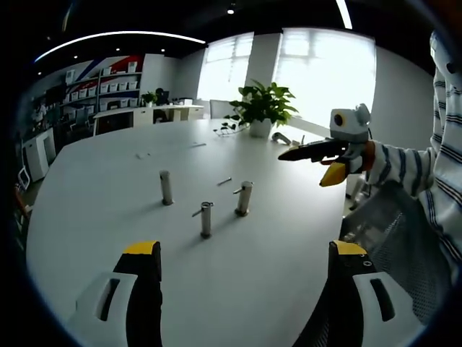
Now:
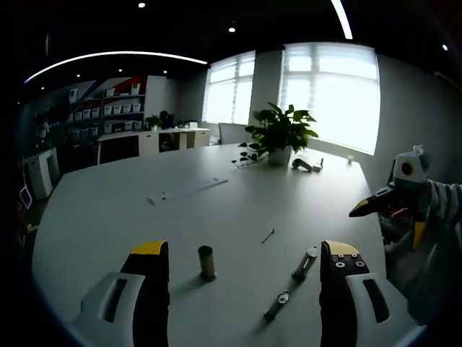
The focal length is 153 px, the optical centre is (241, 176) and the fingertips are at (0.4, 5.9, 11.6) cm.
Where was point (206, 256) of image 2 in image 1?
[164, 179]
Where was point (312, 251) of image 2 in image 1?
[247, 183]
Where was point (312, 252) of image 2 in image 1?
[247, 184]
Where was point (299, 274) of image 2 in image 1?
[239, 209]
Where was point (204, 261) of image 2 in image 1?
[163, 182]
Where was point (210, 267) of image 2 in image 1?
[167, 191]
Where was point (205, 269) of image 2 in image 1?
[164, 192]
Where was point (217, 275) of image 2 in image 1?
[174, 202]
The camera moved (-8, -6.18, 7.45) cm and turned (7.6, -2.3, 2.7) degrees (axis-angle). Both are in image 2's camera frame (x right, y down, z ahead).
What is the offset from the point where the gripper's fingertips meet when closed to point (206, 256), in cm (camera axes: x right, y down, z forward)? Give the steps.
In image 1: (164, 179)
Lens distortion: too large to triangulate
Estimated depth: about 17.1 cm
Right of the camera: about -4.5 cm
Down from the camera: about 10.2 cm
From the fingertips = (right, down, depth) - fingertips = (-4.5, 10.2, 17.1) - (0.4, 5.9, 11.6) = (-4.9, 4.3, 5.5) cm
Would closing now pinch that exact spot? no
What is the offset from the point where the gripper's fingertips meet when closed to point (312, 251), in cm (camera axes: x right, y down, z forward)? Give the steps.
In image 1: (247, 183)
Lens distortion: too large to triangulate
Estimated depth: about 18.7 cm
Right of the camera: about 10.4 cm
Down from the camera: about 10.9 cm
From the fingertips = (right, down, depth) - fingertips = (10.4, 10.9, 18.7) - (0.4, 5.9, 11.6) = (10.0, 5.0, 7.1) cm
Would closing now pinch that exact spot? no
